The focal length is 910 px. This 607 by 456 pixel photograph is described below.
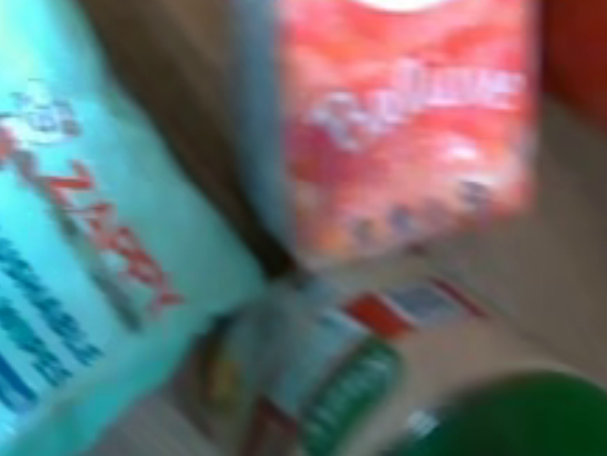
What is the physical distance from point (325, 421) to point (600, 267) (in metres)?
0.12

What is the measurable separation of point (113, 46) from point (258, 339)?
64mm

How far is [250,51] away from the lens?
16.7 cm

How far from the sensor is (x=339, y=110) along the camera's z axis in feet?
0.53

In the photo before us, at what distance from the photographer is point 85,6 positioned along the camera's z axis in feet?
0.53

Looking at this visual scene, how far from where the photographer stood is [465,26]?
0.17 m

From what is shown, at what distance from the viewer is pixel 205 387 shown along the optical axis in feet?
0.66

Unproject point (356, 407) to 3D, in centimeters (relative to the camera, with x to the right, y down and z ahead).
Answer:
(0.9, 3.0, 15.7)

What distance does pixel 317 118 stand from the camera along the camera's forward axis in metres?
0.16

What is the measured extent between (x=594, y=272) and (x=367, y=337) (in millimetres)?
102

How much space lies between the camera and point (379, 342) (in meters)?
0.17

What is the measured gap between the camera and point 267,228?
0.640 feet

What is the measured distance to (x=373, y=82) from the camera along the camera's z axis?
0.16 meters

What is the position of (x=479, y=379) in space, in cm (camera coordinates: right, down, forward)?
(2.9, 2.5, 15.4)

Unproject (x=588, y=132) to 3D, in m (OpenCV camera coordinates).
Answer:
(0.071, -0.024, 0.226)

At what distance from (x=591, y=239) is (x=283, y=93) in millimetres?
119
